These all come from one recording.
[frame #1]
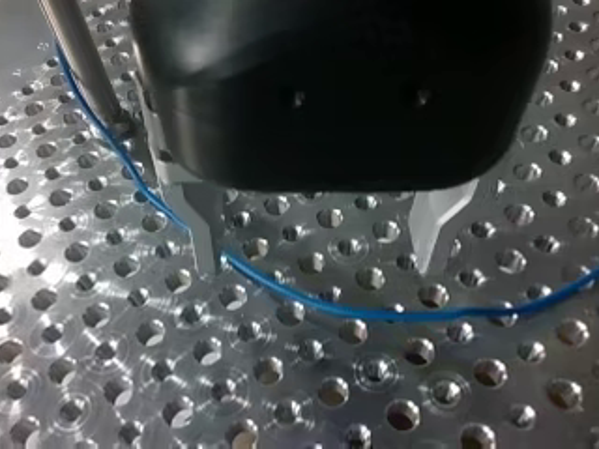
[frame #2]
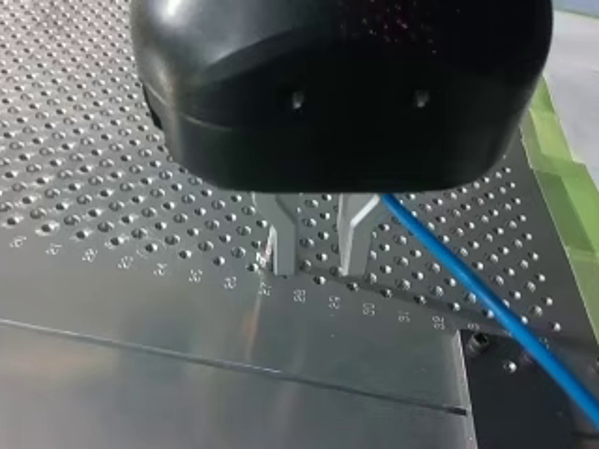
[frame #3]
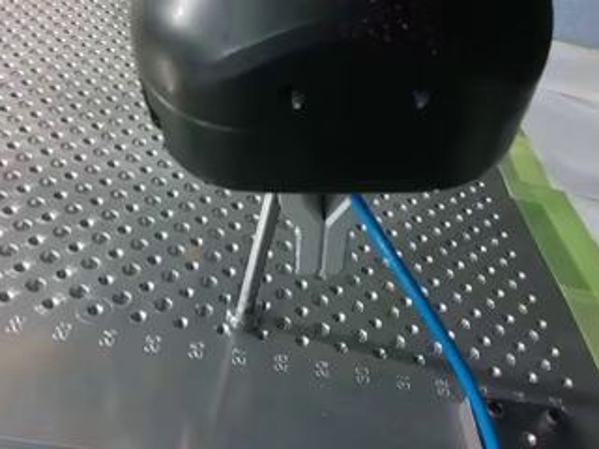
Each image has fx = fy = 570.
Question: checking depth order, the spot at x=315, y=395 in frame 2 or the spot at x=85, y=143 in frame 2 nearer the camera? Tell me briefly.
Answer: Should be the spot at x=315, y=395 in frame 2.

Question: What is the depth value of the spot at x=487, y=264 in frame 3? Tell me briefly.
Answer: It's roughly 36.1 cm from the lens.

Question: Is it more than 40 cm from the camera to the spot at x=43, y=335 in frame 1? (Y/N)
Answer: N

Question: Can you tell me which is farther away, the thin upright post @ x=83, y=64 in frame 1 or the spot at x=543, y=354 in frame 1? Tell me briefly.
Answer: The thin upright post @ x=83, y=64 in frame 1 sits farther back.

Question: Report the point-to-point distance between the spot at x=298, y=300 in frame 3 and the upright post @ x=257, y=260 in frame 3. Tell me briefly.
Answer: 5.3 cm or so.

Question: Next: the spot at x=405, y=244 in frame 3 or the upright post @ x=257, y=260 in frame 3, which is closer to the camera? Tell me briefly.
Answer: The upright post @ x=257, y=260 in frame 3, it seems.

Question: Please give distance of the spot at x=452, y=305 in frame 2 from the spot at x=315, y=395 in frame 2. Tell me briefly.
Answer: Best guess: 11.0 cm.

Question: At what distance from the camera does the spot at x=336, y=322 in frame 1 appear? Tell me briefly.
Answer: That's 17.6 cm.

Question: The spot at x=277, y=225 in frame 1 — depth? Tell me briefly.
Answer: The spot at x=277, y=225 in frame 1 sits about 20.0 cm away.

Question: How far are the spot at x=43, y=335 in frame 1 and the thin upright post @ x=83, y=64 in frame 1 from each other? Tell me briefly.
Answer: Around 9.5 cm, point to point.

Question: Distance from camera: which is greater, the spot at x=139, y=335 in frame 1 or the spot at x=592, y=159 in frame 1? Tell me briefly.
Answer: The spot at x=592, y=159 in frame 1, I'd say.

